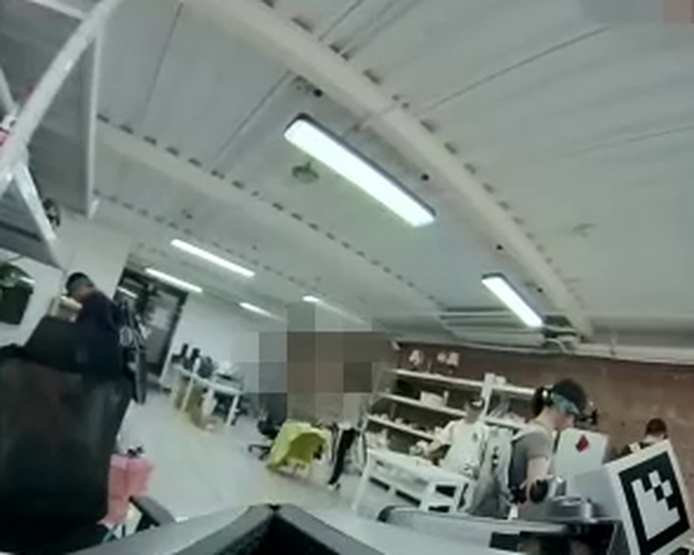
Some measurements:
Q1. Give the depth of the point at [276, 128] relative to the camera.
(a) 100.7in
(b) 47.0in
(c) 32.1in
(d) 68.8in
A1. a

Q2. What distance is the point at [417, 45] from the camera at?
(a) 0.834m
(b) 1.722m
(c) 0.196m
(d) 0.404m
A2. b

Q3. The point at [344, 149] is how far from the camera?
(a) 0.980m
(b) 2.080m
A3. b

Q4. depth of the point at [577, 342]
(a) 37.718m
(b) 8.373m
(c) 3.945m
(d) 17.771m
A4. c

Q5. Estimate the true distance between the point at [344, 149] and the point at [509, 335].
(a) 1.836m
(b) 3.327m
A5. b

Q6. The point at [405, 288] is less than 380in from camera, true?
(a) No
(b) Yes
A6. b

